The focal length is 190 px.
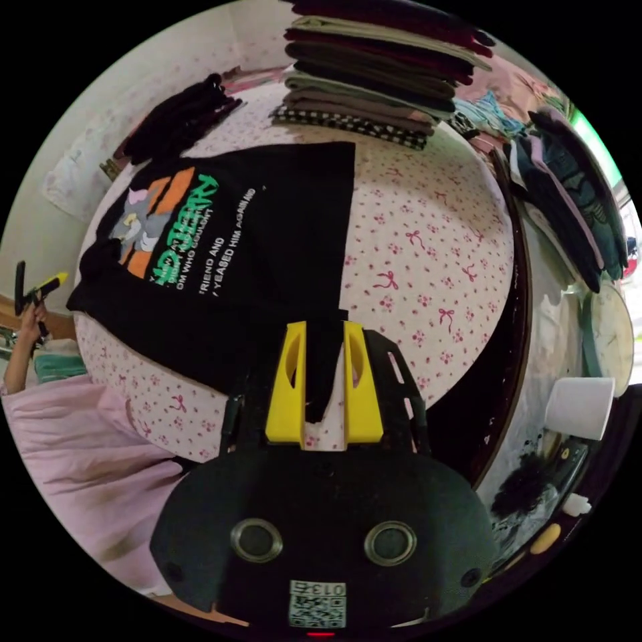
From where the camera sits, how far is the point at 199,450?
0.661 ft

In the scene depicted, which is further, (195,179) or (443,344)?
(195,179)

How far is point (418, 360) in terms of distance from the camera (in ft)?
0.711

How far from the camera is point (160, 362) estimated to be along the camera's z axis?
8.47 inches

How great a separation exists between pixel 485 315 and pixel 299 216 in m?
0.323

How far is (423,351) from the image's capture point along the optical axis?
218 millimetres

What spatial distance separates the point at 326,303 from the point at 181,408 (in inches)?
10.07

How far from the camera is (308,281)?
23.1 cm

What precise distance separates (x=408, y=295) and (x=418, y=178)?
254mm

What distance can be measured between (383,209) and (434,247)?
0.098 meters

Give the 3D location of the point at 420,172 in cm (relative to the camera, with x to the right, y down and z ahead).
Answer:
(20.0, -30.3, 26.7)

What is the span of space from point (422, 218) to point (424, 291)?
5.16 inches

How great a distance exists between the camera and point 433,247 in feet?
0.787

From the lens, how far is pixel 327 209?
24.7 centimetres

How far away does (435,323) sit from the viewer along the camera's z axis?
22.3cm

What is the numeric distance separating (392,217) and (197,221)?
0.319m

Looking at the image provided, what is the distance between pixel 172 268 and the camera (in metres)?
0.237

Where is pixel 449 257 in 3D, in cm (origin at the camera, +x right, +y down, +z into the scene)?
(19.8, -10.4, 23.8)

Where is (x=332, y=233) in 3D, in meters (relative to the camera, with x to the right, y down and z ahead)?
(0.015, -0.127, 0.242)
